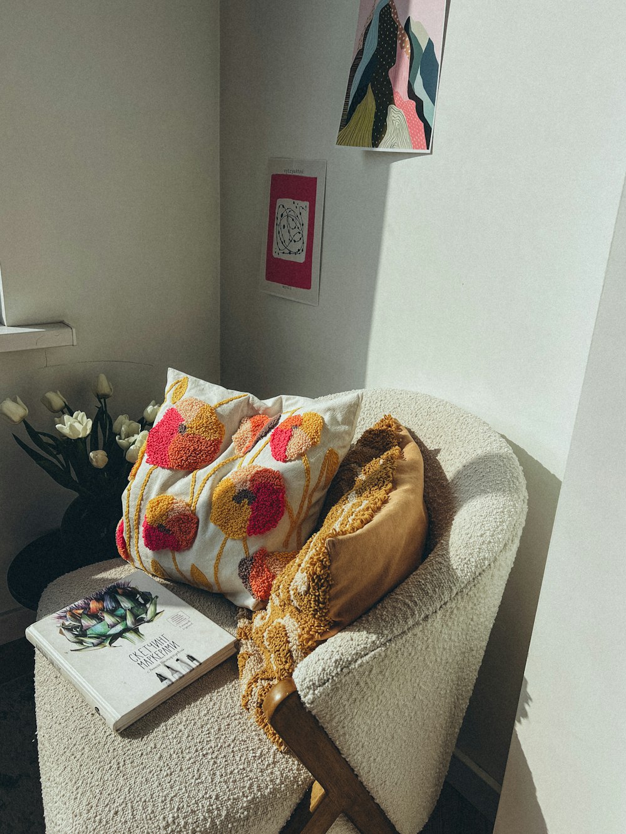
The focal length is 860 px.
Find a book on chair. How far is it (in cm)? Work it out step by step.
Pixel: (131, 647)
Edge pixels: (36, 647), (235, 644)
Apparent size = sqrt((235 - 36)**2 + (647 - 644)**2) = 199 px
Actual size ~ 30.4 cm
Distance = focal length * actual size / apparent size = 860 * 30.4 / 199 = 131.4 cm
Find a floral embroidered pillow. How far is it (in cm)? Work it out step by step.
Pixel: (230, 485)
Edge pixels: (139, 567), (357, 392)
Apparent size = sqrt((357 - 139)**2 + (567 - 392)**2) = 280 px
Actual size ~ 45.4 cm
Distance = focal length * actual size / apparent size = 860 * 45.4 / 280 = 139.4 cm
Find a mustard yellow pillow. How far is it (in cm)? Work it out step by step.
Pixel: (340, 561)
Edge pixels: (245, 706), (415, 443)
Apparent size = sqrt((415 - 245)**2 + (706 - 443)**2) = 313 px
Actual size ~ 43.8 cm
Distance = focal length * actual size / apparent size = 860 * 43.8 / 313 = 120.3 cm
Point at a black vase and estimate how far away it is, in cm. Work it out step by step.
Pixel: (91, 528)
Edge pixels: (76, 566), (104, 496)
Apparent size = sqrt((104 - 76)**2 + (566 - 496)**2) = 75 px
Actual size ~ 15.1 cm
Distance = focal length * actual size / apparent size = 860 * 15.1 / 75 = 173.1 cm
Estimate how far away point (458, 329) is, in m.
1.489
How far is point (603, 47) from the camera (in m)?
1.215
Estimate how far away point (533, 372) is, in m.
1.385
